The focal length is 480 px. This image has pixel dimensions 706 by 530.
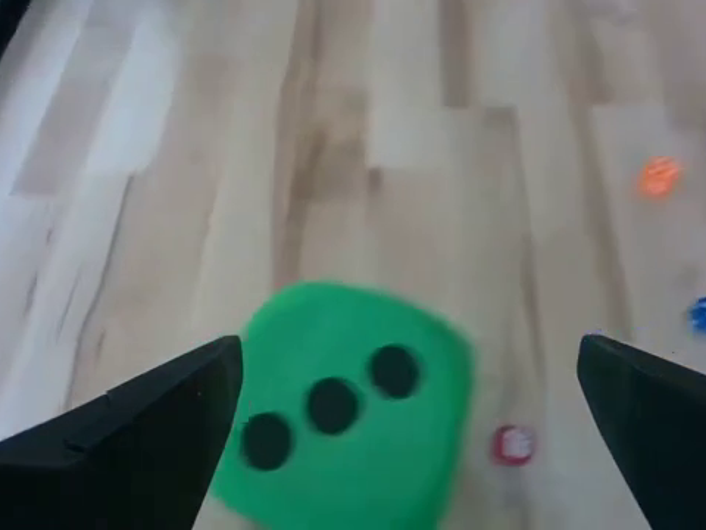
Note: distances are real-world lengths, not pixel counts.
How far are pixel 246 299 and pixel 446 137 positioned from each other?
14.8 cm

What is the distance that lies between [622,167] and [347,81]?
17.3 cm

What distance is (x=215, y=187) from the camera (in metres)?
0.282

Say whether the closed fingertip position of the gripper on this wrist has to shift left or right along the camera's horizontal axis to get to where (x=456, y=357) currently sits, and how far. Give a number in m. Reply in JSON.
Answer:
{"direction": "right", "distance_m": 0.019}

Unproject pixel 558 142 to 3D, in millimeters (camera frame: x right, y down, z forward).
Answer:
(119, -71, 271)

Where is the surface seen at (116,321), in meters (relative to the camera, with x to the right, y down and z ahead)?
(-0.122, 0.029, 0.250)

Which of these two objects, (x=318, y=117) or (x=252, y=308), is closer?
(x=252, y=308)

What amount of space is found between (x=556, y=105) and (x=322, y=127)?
0.467 ft

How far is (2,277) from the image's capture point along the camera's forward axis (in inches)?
10.62

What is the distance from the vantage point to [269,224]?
26.7cm

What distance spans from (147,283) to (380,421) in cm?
17.1

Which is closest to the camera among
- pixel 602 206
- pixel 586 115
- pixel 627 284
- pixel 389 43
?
pixel 627 284

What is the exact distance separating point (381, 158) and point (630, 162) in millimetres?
140

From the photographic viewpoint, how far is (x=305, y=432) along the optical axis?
14.0 centimetres

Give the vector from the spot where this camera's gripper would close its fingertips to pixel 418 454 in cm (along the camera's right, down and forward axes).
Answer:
(0.5, 3.4, 2.7)

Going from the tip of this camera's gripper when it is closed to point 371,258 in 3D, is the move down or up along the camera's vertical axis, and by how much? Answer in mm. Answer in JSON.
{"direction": "up", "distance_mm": 23}

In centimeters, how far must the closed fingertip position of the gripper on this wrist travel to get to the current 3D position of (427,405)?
4.0

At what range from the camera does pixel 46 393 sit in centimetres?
23.8

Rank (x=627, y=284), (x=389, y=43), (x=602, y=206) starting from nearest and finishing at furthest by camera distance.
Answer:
(x=627, y=284) → (x=602, y=206) → (x=389, y=43)

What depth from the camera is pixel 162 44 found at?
0.342 meters

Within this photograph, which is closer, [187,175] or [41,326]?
[41,326]

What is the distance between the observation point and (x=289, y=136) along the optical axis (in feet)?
0.962

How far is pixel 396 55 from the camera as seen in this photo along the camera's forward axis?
0.314 m

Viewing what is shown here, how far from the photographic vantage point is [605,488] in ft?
0.632

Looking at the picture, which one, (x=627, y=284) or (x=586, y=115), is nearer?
(x=627, y=284)

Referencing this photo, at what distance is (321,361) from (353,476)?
1.37 inches

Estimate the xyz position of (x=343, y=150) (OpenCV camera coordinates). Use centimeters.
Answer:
(-0.5, -6.8, 28.4)
